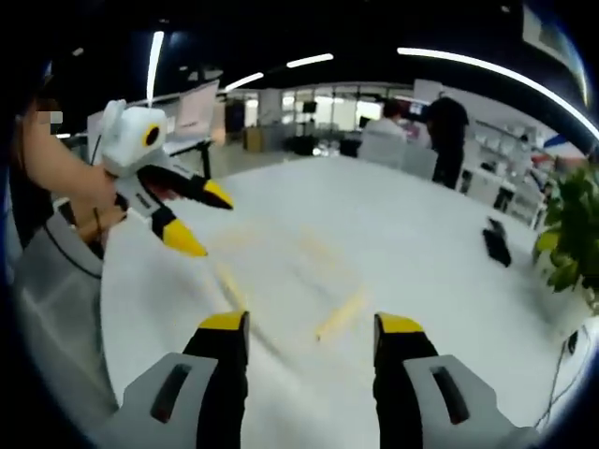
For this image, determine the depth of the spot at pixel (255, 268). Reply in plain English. The spot at pixel (255, 268) is at a depth of 28.8 cm.
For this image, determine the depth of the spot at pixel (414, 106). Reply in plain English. The spot at pixel (414, 106) is at a depth of 229.4 cm.
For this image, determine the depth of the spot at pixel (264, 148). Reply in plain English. The spot at pixel (264, 148) is at a depth of 476.5 cm.
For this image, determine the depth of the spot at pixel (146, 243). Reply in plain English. The spot at pixel (146, 243) is at a depth of 31.8 cm.
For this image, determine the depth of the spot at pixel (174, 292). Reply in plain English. The spot at pixel (174, 292) is at a depth of 23.0 cm.
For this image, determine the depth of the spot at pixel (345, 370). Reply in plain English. The spot at pixel (345, 370) is at a depth of 16.1 cm.
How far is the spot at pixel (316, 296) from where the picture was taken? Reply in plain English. The depth of the spot at pixel (316, 296) is 25.0 cm.
